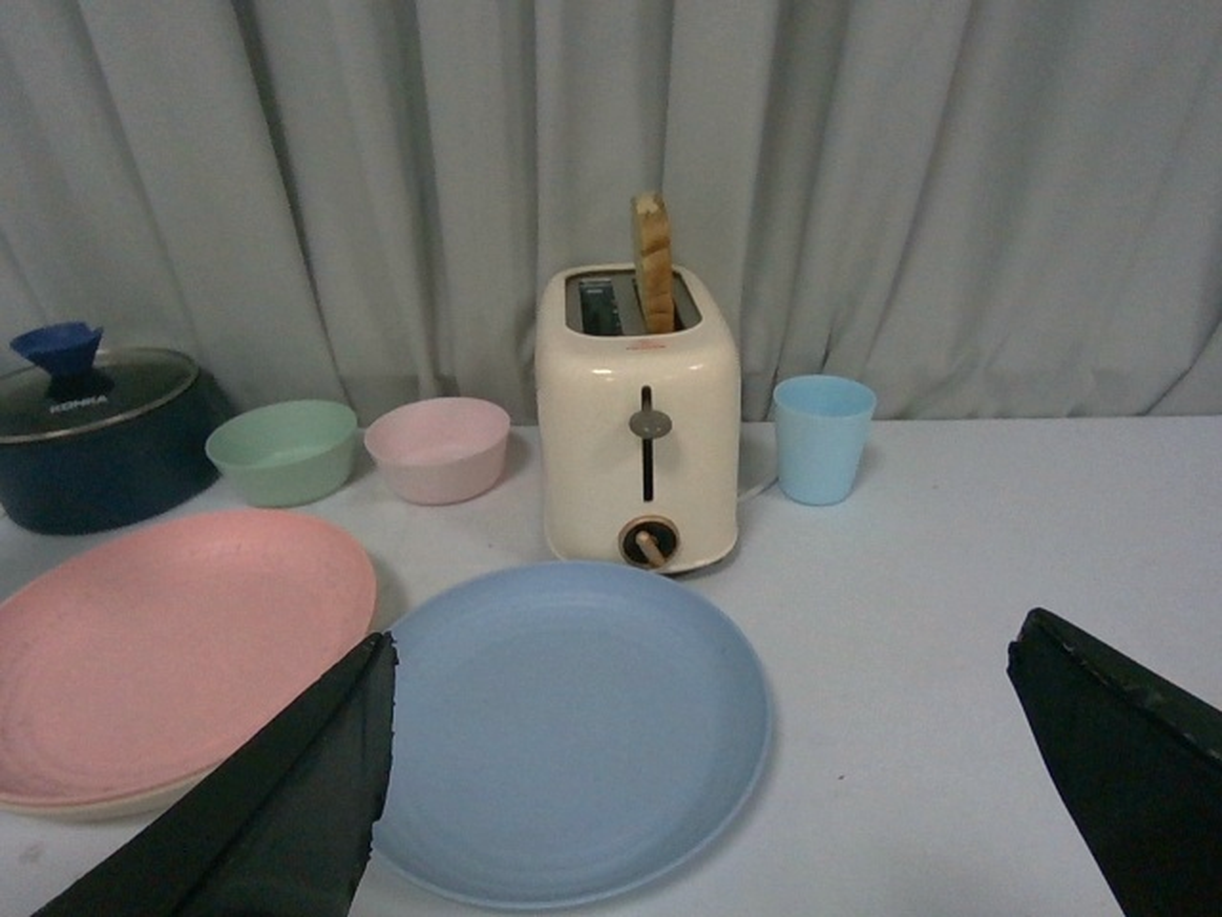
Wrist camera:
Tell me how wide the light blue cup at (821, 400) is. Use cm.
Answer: About 6 cm across.
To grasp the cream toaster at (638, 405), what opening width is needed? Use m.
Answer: Looks like 0.12 m.
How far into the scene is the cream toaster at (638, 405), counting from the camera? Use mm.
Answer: 446 mm.
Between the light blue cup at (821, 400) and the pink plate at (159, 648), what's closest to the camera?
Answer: Closer: the pink plate
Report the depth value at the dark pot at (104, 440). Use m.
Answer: 0.56 m.
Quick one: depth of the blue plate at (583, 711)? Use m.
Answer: The camera is 0.42 m from the blue plate at (583, 711).
